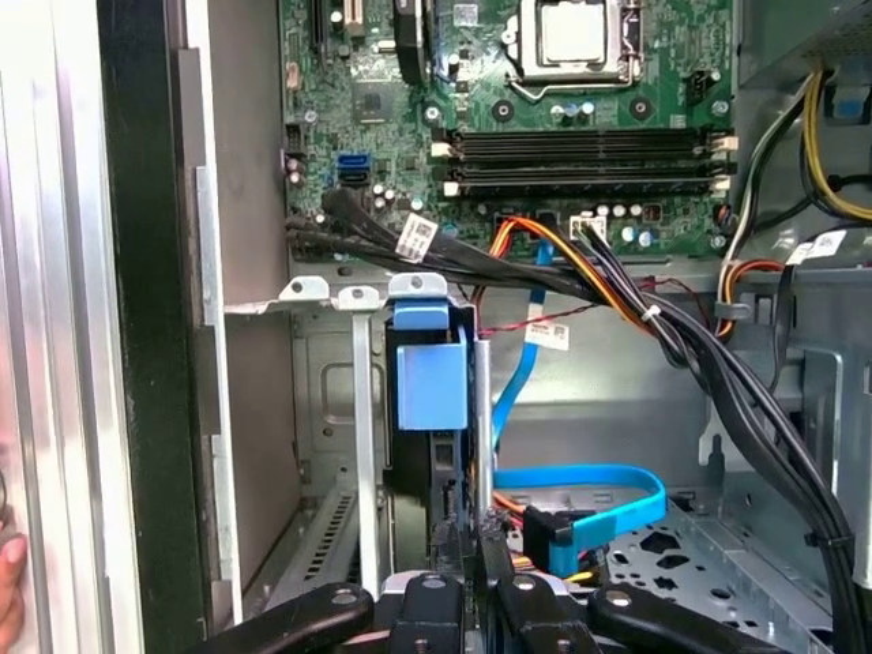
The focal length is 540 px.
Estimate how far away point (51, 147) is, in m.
0.316
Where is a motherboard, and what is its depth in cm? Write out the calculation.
Location: (468, 115)
Endpoints: (286, 129), (729, 129)
Size in pixels = 729 - 286 = 443 px
True size ≈ 23.8 cm
Distance = focal length * true size / size in pixels = 540 * 23.8 / 443 = 29.0 cm
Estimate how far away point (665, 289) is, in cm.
30.6
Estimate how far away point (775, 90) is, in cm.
29.9
